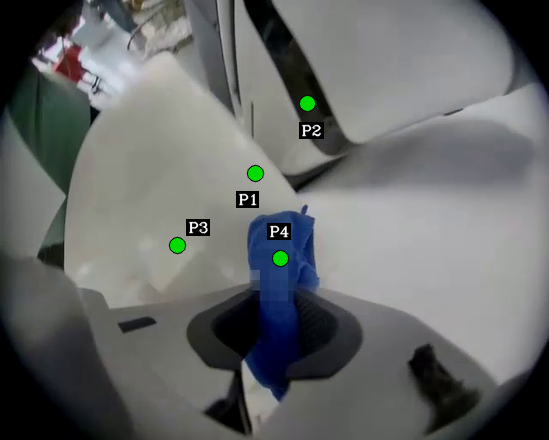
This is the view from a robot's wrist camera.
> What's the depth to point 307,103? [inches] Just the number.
6.7
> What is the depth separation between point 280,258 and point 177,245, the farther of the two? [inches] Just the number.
1.3
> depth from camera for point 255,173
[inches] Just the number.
5.3
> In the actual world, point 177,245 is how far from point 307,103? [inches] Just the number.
11.1
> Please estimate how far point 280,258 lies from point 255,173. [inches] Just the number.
3.6
